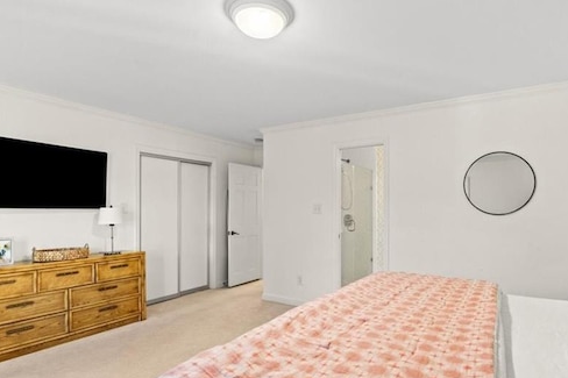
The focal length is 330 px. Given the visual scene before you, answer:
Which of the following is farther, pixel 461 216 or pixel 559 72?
pixel 461 216

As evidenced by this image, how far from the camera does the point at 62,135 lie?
3732 mm

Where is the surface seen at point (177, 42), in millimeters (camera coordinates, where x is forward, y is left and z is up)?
(2361, 703, 981)

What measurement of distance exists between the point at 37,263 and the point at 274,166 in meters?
2.66

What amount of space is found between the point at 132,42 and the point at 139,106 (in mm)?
1554

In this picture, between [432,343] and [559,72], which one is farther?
[559,72]

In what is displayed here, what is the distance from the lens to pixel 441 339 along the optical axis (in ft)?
4.09

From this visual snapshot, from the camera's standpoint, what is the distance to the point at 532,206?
2.87m

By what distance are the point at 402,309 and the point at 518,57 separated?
208 centimetres

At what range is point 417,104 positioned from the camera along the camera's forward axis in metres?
3.47

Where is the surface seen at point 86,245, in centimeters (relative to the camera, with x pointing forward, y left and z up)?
(361, 200, -59)

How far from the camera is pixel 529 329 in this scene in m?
1.45

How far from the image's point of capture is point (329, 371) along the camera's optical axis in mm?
1038

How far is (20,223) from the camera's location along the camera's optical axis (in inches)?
134

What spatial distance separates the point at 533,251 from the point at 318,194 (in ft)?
7.66

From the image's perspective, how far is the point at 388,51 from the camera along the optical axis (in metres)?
2.37

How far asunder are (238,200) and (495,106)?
12.5 ft

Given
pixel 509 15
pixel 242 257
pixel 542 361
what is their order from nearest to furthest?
1. pixel 542 361
2. pixel 509 15
3. pixel 242 257

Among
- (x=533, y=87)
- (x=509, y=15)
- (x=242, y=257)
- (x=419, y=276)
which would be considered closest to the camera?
(x=509, y=15)

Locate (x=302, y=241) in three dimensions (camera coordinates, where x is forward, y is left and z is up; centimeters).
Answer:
(427, -25, -68)

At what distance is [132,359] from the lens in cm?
283

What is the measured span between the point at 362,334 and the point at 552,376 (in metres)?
0.66

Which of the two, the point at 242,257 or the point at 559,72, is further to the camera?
the point at 242,257
